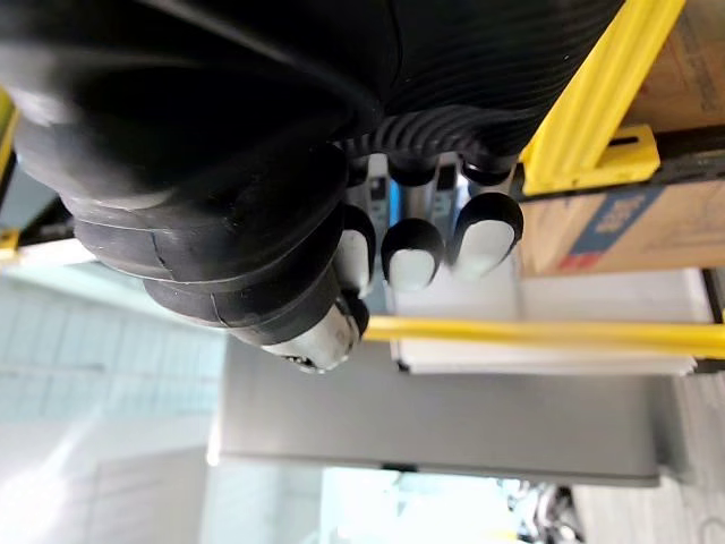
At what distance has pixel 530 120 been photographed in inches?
3.31

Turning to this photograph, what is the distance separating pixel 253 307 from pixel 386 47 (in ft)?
0.192

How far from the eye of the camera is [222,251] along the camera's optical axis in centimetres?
6.1

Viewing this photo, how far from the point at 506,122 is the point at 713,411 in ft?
3.972

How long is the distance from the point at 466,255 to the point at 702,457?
1243mm

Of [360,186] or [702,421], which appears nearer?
[360,186]

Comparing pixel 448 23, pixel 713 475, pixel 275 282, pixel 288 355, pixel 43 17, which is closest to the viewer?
pixel 43 17

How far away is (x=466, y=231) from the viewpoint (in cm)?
11.1

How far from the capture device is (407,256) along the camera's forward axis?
0.116 meters

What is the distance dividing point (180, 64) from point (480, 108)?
0.063 m

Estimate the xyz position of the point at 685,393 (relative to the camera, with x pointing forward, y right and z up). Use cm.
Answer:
(93.6, 92.2, -29.9)

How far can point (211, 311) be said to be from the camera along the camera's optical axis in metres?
0.082

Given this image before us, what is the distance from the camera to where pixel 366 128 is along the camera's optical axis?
7.4 centimetres

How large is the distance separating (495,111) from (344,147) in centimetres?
3.7

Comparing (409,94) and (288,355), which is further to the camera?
(288,355)

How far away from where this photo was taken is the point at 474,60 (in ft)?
0.217

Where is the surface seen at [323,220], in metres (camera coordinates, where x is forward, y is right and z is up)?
(0.076, -0.007, 0.014)

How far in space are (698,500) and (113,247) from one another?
1389 mm

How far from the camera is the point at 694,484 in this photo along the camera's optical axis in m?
0.895

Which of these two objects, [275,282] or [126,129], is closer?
[126,129]

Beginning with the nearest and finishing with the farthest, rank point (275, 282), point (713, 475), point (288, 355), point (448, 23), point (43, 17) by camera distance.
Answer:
1. point (43, 17)
2. point (448, 23)
3. point (275, 282)
4. point (288, 355)
5. point (713, 475)

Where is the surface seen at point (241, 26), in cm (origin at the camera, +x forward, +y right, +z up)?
(4.4, -1.4, 3.3)

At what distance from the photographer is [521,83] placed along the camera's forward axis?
77mm
